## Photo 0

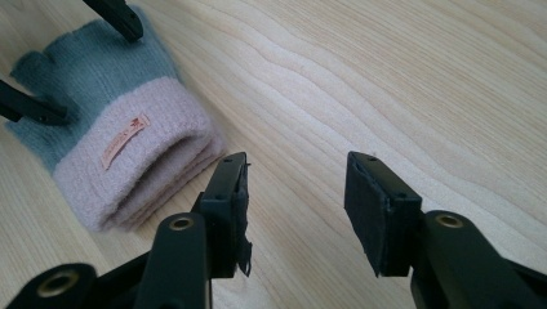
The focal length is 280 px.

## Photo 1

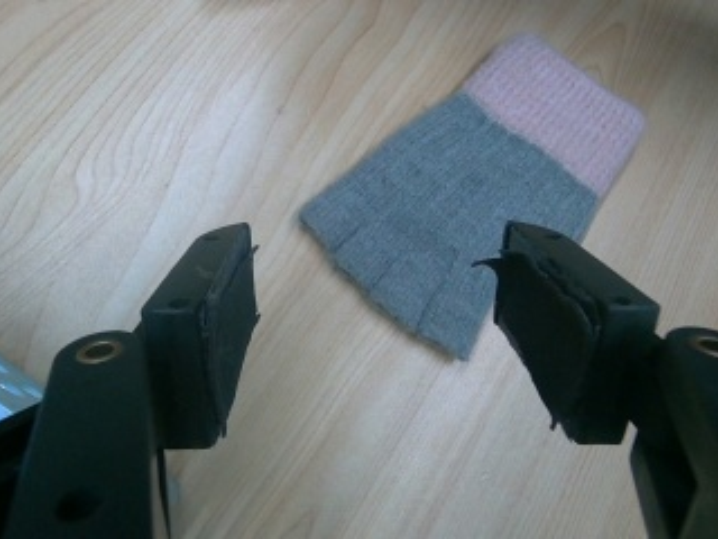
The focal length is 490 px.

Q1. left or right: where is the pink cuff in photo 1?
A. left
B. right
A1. B

